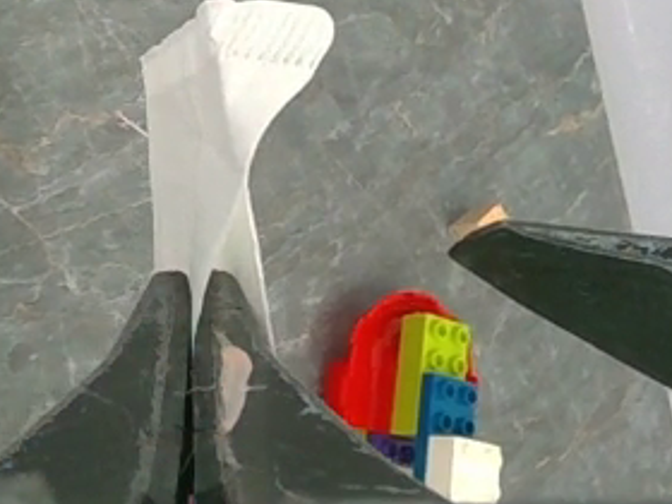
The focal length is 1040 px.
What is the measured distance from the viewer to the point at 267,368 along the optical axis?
0.351ft

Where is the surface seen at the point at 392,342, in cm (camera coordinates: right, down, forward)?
(2.8, 4.7, 57.4)

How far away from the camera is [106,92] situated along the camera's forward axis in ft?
1.674

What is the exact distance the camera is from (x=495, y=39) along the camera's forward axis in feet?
2.308

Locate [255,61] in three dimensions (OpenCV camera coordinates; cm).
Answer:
(-1.1, -2.6, 14.0)

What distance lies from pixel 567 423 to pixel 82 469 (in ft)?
2.122

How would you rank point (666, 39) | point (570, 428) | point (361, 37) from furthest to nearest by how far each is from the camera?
point (666, 39)
point (570, 428)
point (361, 37)

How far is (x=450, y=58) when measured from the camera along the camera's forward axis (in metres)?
0.674

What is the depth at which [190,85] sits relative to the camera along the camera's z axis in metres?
0.144

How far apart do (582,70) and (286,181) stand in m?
0.287

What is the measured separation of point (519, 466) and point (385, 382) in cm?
14.4

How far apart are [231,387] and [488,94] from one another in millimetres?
611

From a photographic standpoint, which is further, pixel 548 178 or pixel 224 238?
pixel 548 178

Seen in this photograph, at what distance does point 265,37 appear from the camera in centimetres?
13.7

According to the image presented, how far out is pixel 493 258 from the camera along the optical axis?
0.566ft

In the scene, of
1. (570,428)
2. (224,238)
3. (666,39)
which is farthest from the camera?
(666,39)

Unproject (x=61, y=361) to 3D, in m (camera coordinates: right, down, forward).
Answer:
(-0.130, 0.051, 0.481)

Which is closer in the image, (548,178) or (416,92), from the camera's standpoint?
(416,92)

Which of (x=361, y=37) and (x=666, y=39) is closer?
(x=361, y=37)

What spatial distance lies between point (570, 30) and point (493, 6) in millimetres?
78

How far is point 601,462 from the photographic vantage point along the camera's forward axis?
0.716 metres

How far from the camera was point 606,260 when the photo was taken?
0.164m

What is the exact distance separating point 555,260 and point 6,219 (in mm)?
355
